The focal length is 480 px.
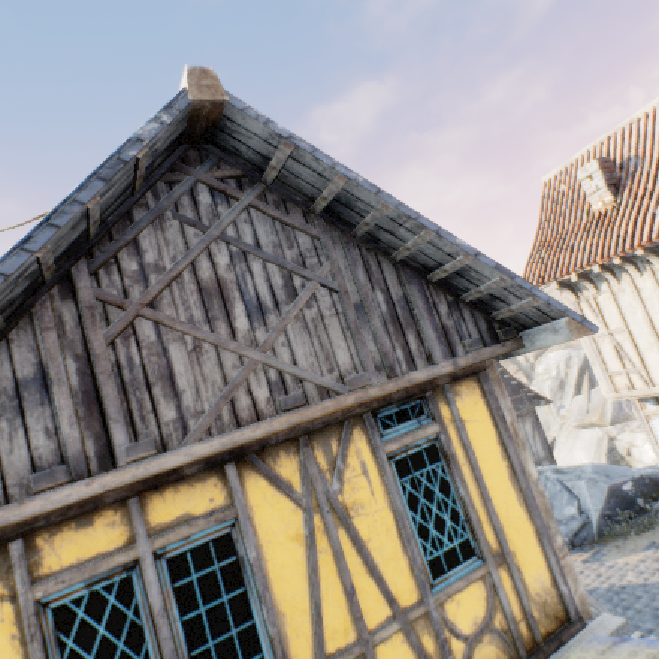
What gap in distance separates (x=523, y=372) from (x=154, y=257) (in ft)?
199

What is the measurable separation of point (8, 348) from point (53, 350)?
0.29 meters

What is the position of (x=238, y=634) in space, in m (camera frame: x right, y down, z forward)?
(-0.72, 2.37, 3.81)

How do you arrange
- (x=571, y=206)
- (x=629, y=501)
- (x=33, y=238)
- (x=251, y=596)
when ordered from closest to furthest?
(x=33, y=238) < (x=251, y=596) < (x=571, y=206) < (x=629, y=501)

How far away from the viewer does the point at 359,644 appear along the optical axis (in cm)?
417

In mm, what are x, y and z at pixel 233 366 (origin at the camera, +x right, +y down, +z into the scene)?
(-827, 307, 4074)

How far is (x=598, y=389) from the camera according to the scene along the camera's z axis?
42640 mm

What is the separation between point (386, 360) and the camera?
4.72 m

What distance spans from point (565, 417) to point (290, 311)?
148 feet

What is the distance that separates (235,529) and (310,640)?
1093mm

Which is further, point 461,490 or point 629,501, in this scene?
point 629,501

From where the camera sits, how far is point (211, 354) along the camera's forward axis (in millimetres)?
4017

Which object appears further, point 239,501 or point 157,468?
point 239,501

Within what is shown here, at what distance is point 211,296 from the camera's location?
4145mm

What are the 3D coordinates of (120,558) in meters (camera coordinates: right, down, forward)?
(-1.56, 1.68, 3.56)

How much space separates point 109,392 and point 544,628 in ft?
15.9

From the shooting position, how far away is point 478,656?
465 cm

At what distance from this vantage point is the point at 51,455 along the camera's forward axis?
3.34m

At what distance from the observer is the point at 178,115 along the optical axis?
12.3ft

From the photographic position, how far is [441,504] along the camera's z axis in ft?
16.1

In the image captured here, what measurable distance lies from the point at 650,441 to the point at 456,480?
8.94 m

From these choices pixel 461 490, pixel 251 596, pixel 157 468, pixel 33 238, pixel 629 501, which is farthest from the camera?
pixel 629 501

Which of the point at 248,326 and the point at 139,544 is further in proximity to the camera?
the point at 248,326
